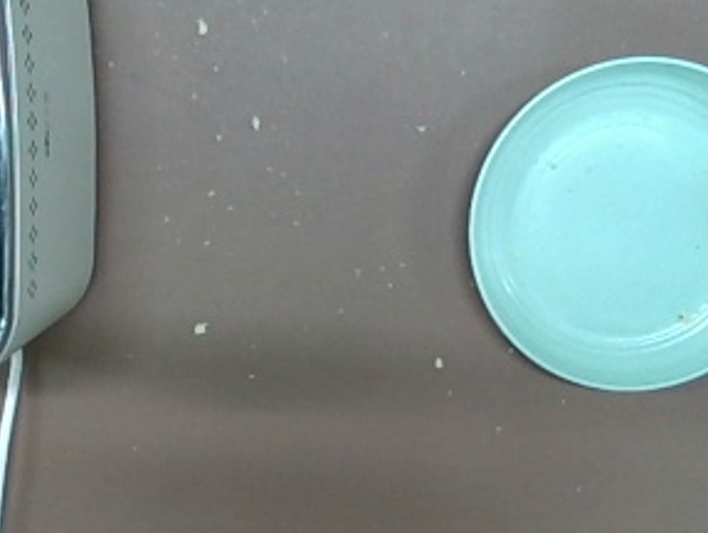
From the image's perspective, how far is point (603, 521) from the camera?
24.71 inches

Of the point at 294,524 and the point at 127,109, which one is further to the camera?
the point at 294,524

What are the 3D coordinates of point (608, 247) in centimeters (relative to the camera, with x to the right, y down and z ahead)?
(15.2, -1.1, 59.4)

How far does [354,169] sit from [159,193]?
12.1cm

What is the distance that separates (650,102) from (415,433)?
0.246 meters

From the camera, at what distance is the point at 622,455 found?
0.622 m

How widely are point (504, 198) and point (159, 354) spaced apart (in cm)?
23.4

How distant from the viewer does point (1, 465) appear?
60.0 centimetres

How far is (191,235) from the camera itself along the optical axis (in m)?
0.588

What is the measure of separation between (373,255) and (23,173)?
24.1 centimetres

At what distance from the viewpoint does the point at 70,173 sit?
1.647ft

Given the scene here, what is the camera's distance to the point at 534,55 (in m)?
0.581

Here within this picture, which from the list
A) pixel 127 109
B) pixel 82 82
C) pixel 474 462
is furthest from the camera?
pixel 474 462

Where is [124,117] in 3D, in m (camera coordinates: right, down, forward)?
(-0.140, -0.091, 0.575)

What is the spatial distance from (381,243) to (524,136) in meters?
0.106

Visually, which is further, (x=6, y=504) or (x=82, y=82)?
(x=6, y=504)

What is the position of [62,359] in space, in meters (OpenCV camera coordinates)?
(-0.186, 0.059, 0.596)

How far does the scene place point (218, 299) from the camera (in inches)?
23.41

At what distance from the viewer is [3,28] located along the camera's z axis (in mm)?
396

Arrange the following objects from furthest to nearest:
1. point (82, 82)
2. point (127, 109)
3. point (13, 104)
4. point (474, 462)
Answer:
point (474, 462)
point (127, 109)
point (82, 82)
point (13, 104)

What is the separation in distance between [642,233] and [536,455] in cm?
15.4

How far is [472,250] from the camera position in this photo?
576mm

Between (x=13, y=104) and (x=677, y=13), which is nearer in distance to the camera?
(x=13, y=104)
